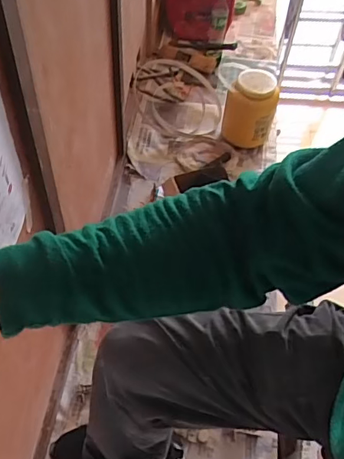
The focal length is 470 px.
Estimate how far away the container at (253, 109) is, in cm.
148.9
